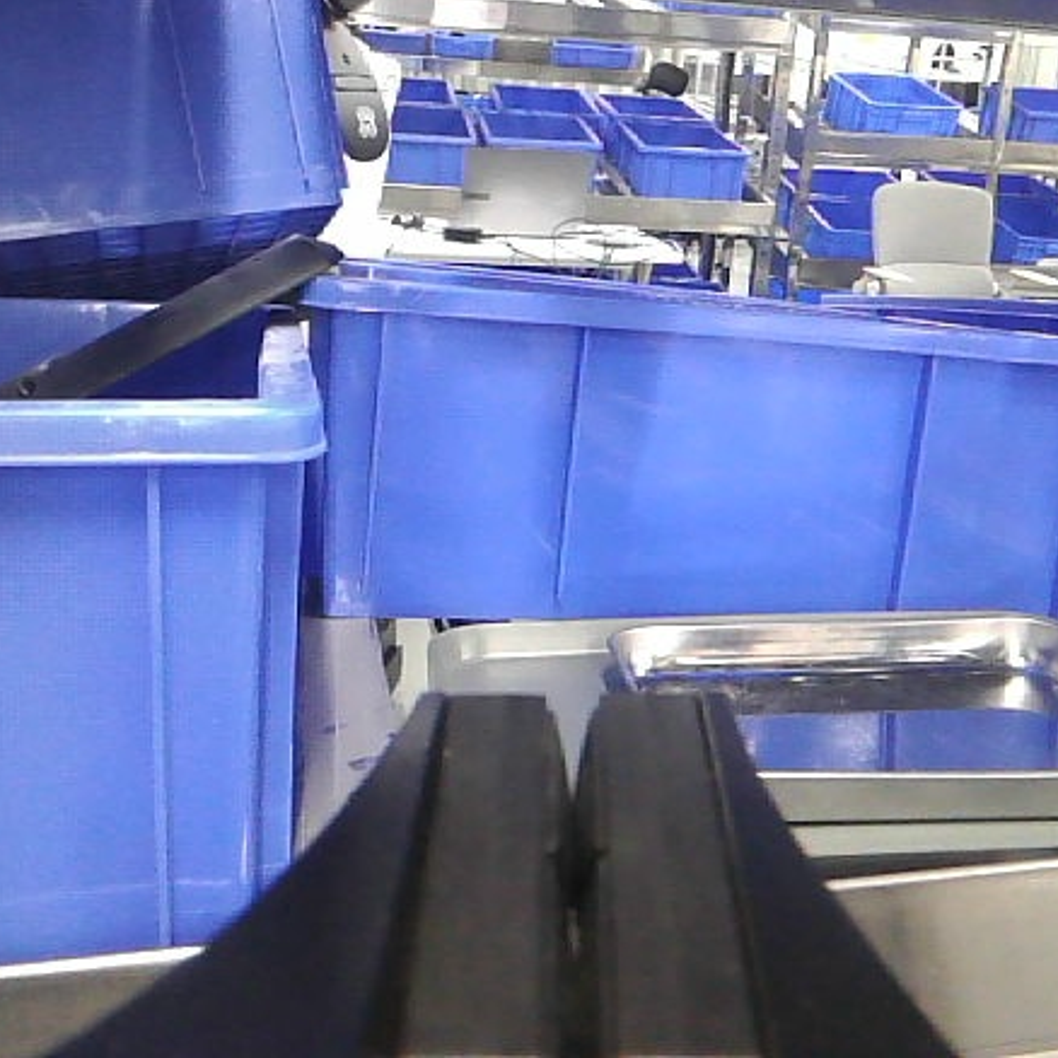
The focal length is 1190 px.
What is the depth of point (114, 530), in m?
0.32
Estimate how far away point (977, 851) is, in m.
0.42
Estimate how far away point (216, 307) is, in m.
0.59
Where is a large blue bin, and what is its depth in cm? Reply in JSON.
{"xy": [556, 448], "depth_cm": 62.5}
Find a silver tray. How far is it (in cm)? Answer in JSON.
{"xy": [904, 718], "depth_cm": 59.4}
